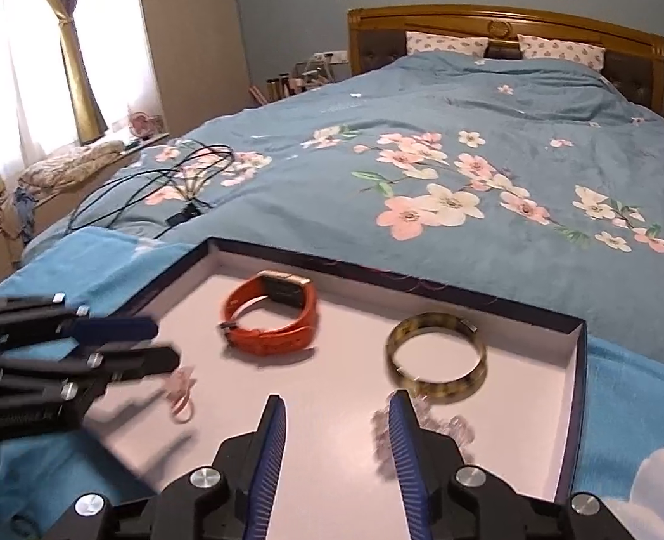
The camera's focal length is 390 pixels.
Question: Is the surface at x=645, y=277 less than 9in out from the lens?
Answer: No.

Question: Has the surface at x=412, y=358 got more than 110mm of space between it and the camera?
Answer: Yes.

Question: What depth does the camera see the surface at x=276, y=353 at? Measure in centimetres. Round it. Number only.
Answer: 24

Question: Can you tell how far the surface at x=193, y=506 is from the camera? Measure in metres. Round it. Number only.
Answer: 0.06

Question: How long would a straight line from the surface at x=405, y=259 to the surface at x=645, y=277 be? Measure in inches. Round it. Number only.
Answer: 13

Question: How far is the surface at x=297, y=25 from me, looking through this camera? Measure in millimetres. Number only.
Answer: 2280

